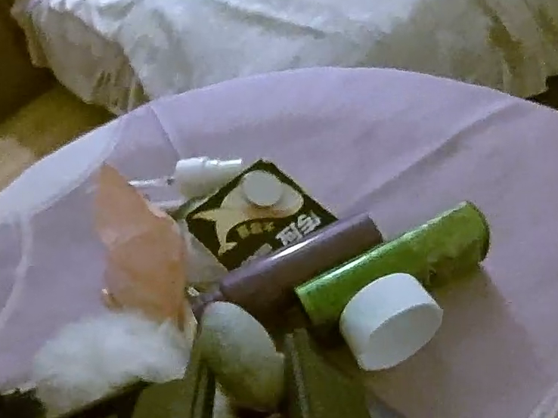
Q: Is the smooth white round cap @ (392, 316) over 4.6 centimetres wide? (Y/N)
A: N
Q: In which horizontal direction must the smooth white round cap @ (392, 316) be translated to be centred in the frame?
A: left
